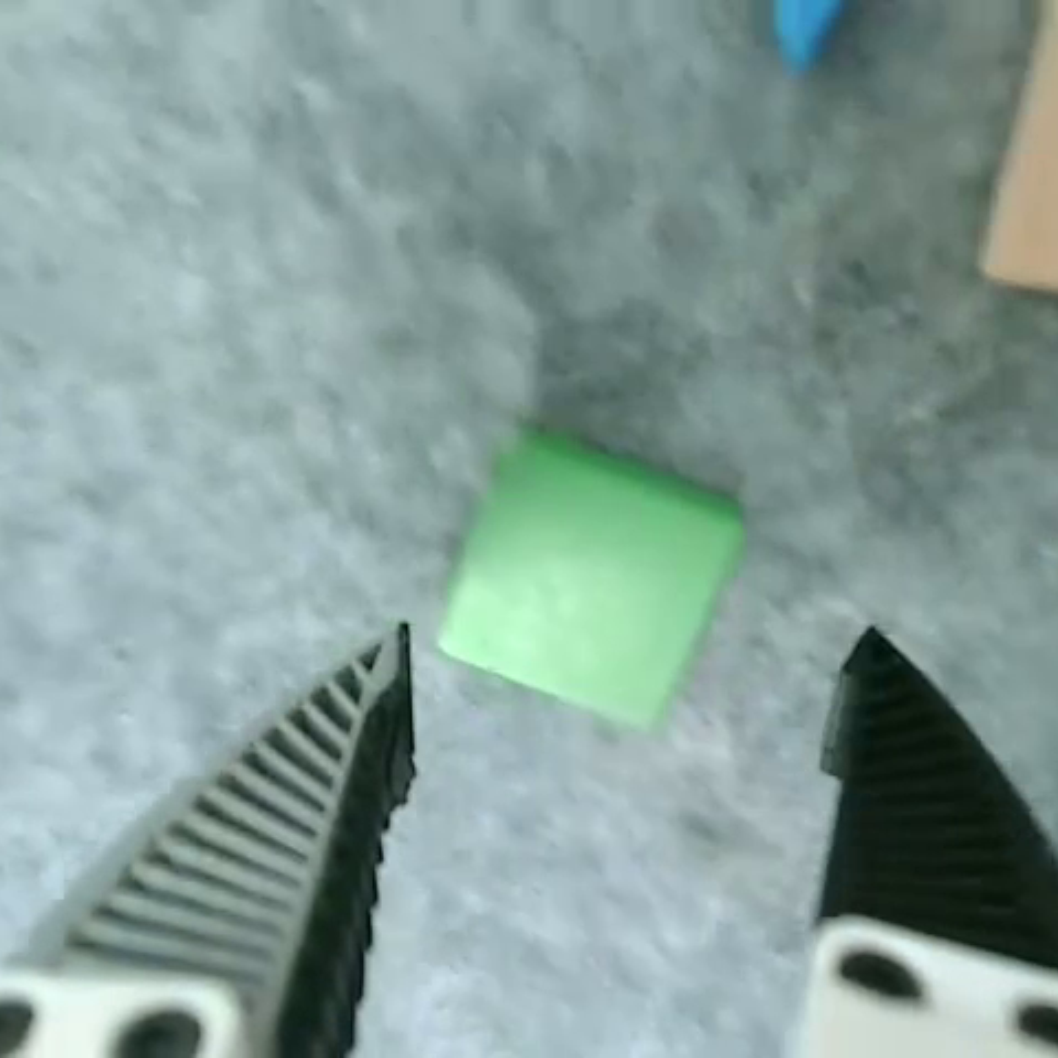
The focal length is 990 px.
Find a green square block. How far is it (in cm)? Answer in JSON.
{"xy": [598, 560], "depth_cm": 13.3}
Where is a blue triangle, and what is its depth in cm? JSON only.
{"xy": [799, 49], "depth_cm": 11.6}
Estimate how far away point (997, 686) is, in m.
0.15
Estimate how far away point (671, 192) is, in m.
0.13
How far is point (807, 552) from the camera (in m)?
0.14
